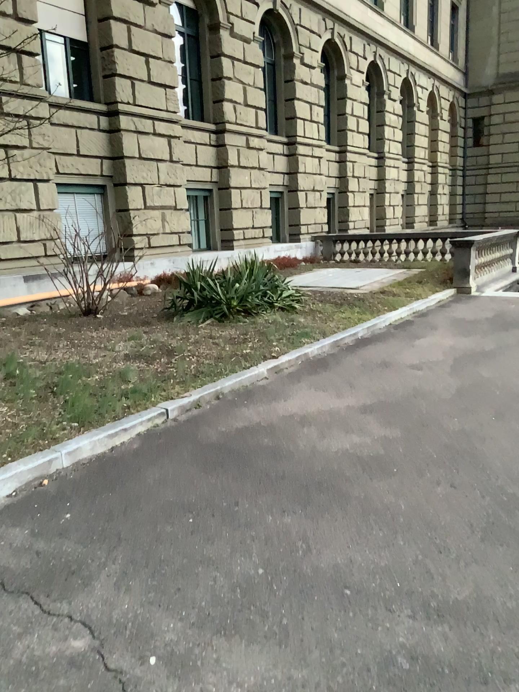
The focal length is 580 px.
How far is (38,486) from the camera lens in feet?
11.2

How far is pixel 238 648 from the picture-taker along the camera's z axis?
2.11 metres

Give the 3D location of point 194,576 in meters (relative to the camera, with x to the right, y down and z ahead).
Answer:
(-0.28, 1.05, 2.54)

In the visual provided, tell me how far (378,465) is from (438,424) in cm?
87

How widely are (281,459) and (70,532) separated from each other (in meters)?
1.38

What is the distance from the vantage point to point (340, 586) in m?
2.45

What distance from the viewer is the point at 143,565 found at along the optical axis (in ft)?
8.59

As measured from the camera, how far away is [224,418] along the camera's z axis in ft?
14.6

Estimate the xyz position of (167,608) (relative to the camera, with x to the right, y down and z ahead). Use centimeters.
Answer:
(-37, 109, 233)

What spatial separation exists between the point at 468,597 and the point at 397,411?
2.23 m

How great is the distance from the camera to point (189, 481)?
11.3 feet

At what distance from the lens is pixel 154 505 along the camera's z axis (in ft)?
10.3

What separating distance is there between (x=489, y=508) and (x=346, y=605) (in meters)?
1.16

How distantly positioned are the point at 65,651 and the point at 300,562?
1.05 metres

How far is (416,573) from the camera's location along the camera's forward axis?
2.54m

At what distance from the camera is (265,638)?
7.11ft

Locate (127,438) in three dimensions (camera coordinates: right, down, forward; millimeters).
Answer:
(-934, 708, 4094)
